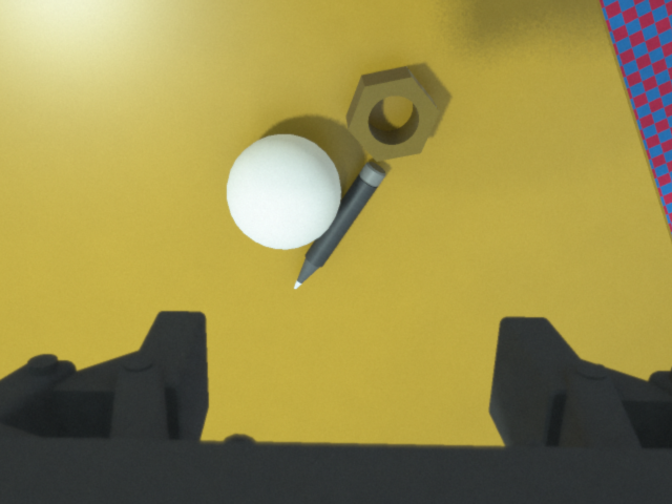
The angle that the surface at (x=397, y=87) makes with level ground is 0°.
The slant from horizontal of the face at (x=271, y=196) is 23°.
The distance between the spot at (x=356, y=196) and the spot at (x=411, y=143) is 42 mm.
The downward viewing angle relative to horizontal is 60°.
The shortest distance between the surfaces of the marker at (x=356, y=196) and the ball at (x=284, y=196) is 12 mm.
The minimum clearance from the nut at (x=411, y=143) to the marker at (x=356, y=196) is 7 mm.
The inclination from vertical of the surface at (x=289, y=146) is 14°.
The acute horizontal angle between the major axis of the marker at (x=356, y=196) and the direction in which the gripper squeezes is 61°.
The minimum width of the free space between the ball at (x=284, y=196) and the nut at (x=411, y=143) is 15 mm.
